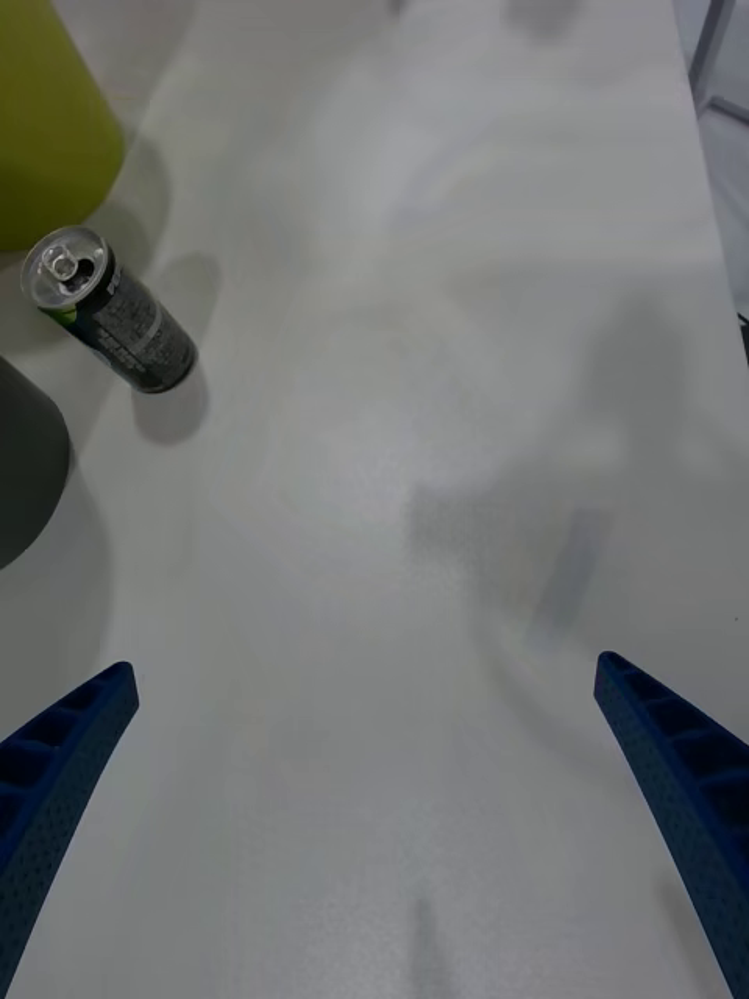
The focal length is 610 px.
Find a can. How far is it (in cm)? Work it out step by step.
Location: (78, 278)
Edge pixels: (80, 341), (139, 281)
Span in pixels = sqrt((139 - 80)^2 + (341 - 281)^2) = 84 px
Real span: about 4.8 cm
Distance = focal length * real span / span in pixels = 610 * 4.8 / 84 = 34.9 cm
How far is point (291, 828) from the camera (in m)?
0.32
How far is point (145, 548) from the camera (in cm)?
38.3
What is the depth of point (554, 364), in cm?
36.2
